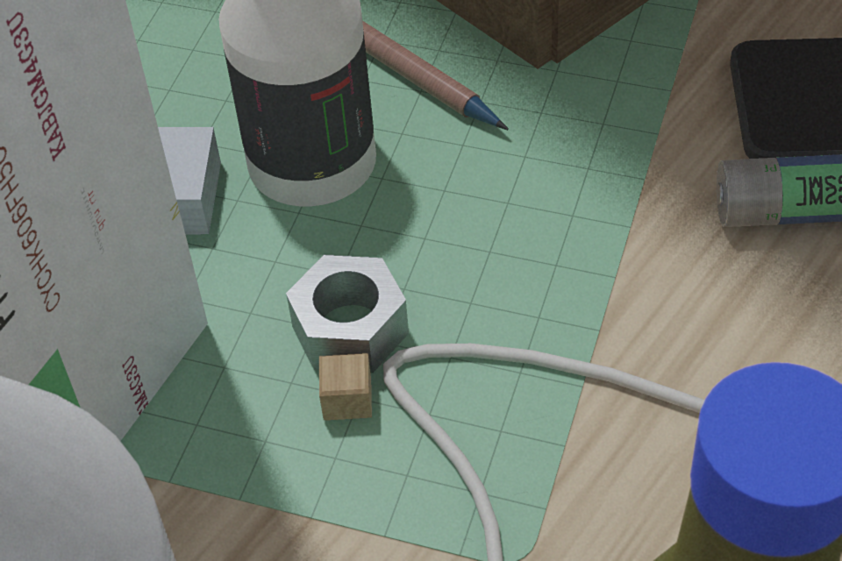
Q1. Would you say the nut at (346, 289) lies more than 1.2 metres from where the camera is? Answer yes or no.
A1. No.

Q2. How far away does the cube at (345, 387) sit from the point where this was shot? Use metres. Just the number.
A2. 0.541

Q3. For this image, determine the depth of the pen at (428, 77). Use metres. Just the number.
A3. 0.650

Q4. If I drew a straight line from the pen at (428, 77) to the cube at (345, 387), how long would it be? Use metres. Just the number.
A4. 0.168

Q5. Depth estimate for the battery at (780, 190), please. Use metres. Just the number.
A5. 0.583

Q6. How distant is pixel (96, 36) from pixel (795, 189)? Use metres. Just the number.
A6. 0.273

